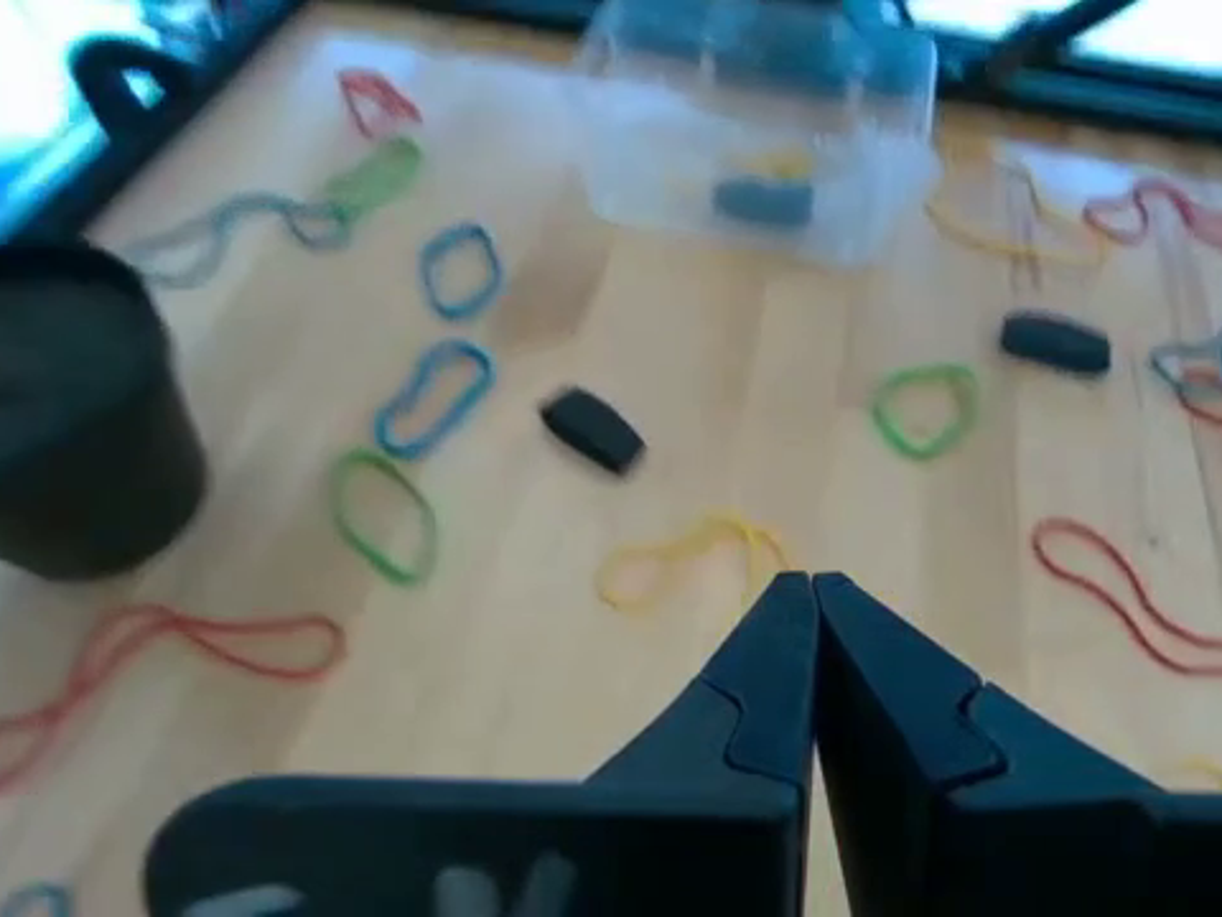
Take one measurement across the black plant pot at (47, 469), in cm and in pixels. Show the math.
Real span ~ 13.1 cm
Edges: (45, 245), (45, 576)
Span in pixels = 576 - 245 = 331 px
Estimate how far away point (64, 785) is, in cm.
29.7
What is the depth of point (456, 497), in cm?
37.7
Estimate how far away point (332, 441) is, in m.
0.39
